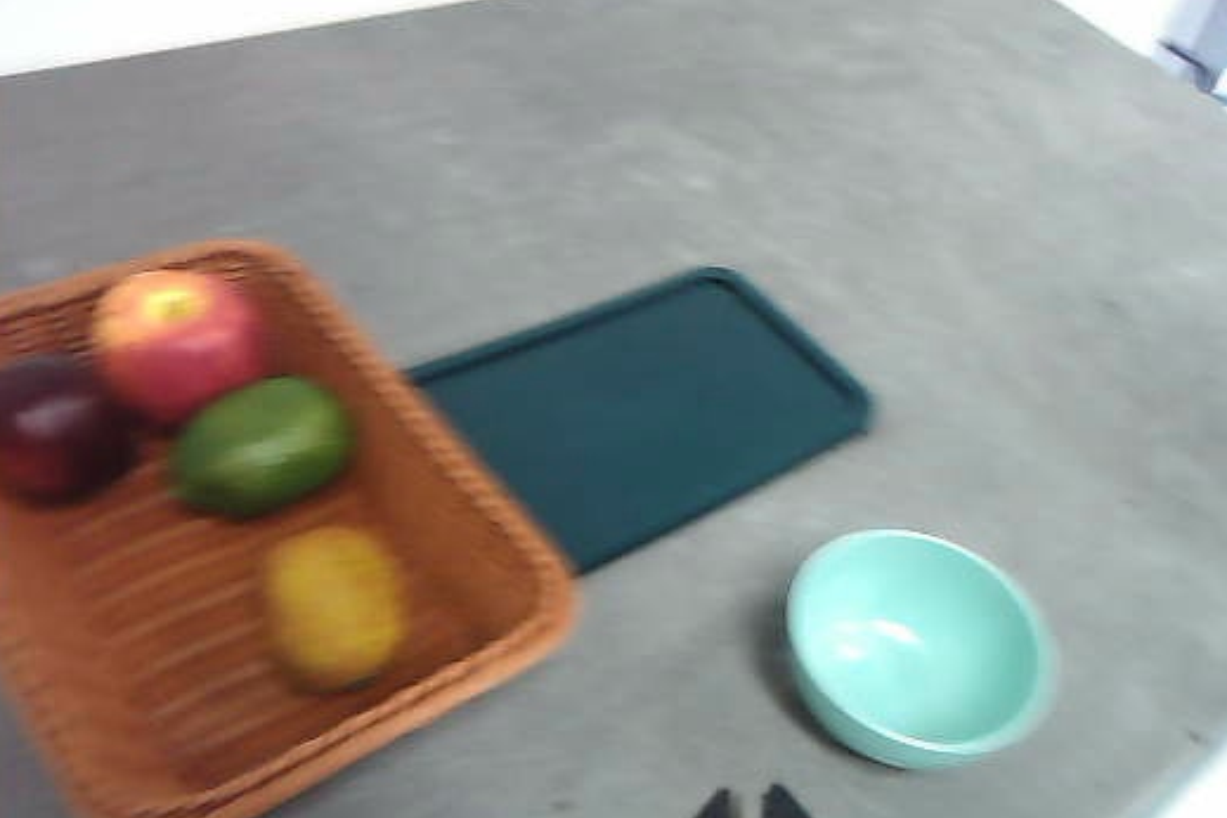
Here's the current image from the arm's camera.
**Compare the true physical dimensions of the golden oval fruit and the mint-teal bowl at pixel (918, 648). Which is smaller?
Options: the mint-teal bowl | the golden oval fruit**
the golden oval fruit

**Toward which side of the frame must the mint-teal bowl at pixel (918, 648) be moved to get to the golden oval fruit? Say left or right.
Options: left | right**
left

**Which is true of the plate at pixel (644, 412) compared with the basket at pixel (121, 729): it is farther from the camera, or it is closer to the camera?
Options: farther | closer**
farther

